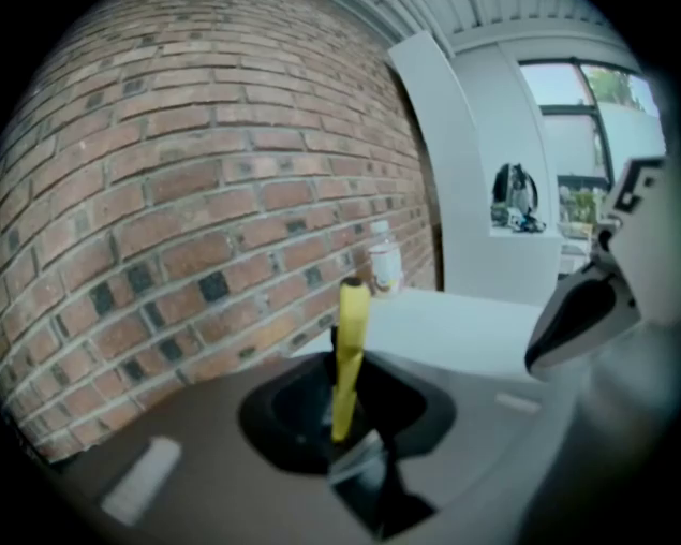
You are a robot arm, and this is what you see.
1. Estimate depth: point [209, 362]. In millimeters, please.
I'd estimate 199 millimeters.
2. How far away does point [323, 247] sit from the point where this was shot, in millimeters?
339 millimeters, roughly.
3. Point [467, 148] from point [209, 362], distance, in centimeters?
It comes to 106.9 centimeters.
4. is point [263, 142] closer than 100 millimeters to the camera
no
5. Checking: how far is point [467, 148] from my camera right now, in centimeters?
I'd estimate 49.4 centimeters.
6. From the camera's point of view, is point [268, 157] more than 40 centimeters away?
no
